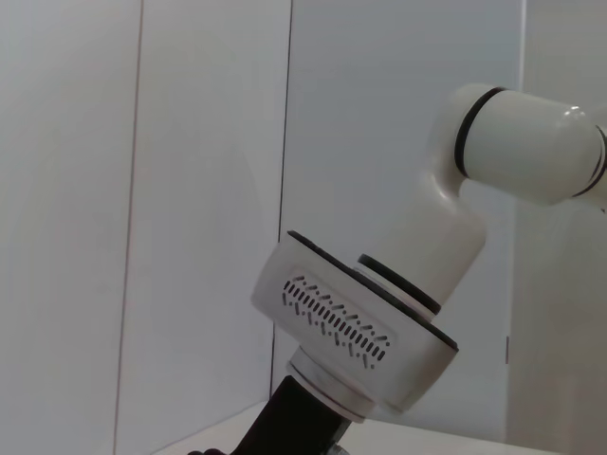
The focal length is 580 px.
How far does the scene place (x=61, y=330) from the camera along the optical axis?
61.3 cm

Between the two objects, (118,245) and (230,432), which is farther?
(230,432)

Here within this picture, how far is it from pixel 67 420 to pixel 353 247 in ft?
1.824

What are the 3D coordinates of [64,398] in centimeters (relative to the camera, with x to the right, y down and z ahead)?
(-24.7, 17.9, 61.9)

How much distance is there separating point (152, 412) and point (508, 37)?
2.577 feet

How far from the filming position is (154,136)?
2.428 ft

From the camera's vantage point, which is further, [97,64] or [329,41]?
[329,41]

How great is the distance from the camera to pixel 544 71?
0.976m

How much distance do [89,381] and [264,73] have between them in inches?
23.24

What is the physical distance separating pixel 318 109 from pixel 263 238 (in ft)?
0.841

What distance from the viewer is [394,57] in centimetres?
100.4

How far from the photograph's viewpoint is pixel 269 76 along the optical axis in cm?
102.5

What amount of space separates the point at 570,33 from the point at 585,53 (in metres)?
0.042

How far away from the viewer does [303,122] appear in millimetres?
1062

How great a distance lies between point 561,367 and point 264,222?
55.1 centimetres

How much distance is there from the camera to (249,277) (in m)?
0.982

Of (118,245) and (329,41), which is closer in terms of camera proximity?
(118,245)

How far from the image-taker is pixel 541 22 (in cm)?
97.6

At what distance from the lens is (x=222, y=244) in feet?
2.948

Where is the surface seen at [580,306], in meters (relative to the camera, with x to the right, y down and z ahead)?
(0.464, 0.125, 0.954)

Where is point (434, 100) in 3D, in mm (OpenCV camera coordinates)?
(232, -218, 979)
